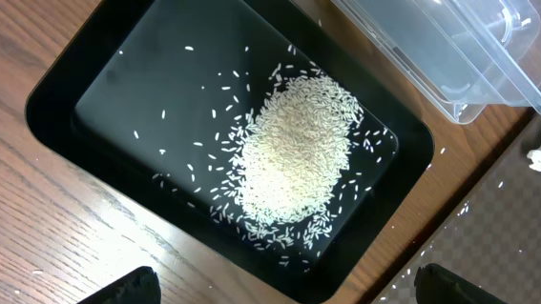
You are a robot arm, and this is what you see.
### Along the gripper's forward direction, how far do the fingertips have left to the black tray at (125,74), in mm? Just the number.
185

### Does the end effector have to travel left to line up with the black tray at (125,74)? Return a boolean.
True

